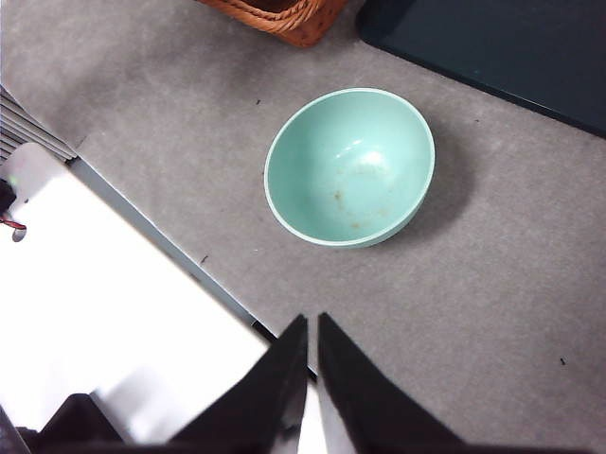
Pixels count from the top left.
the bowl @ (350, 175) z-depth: 347 millimeters
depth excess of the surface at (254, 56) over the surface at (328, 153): 84 millimeters
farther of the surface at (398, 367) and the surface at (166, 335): the surface at (166, 335)
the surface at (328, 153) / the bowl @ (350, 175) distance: 26 millimeters
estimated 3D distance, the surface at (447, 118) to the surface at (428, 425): 309 millimeters
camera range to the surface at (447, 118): 342 millimeters
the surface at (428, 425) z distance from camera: 70 millimeters
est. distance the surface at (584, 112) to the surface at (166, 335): 362 millimeters
